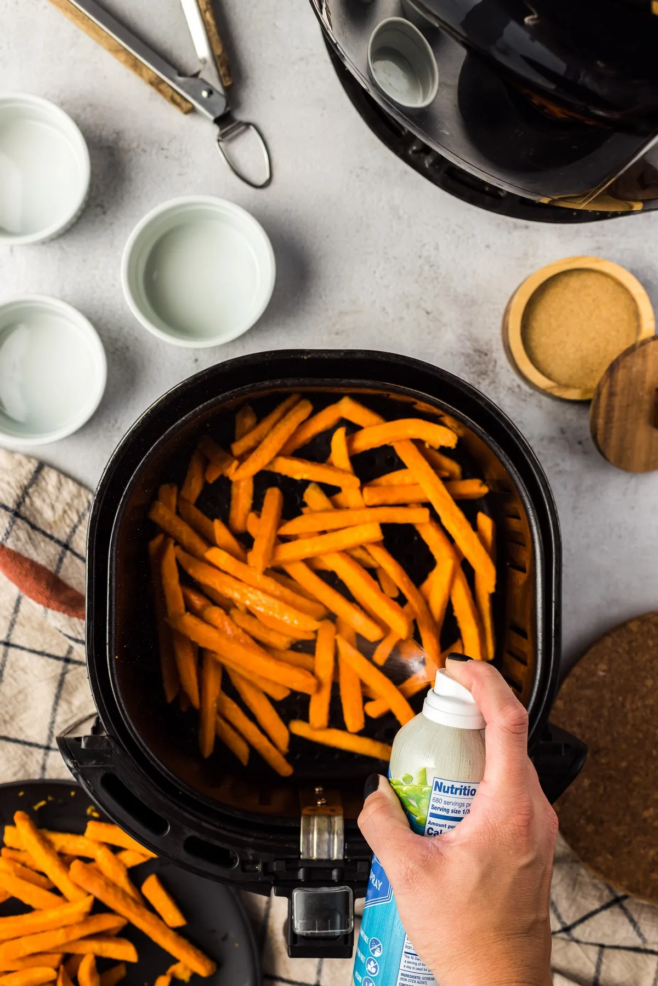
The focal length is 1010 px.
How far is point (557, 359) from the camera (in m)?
0.610
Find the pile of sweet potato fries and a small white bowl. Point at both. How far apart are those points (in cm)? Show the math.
Pile of sweet potato fries: at (294, 586), depth ≈ 56.2 cm
Small white bowl: at (198, 270), depth ≈ 59.4 cm
Offset in the image plane ≈ 19.2 cm
Depth offset = 59.4 - 56.2 = 3.2 cm
Distance = √(offset in the image plane² + depth offset²) = √(19.2² + 3.2²) = 19.5 cm
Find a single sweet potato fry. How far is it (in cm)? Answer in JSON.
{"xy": [163, 622], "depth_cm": 54.6}
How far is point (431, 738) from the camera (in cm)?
42.3
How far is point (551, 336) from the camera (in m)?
0.610
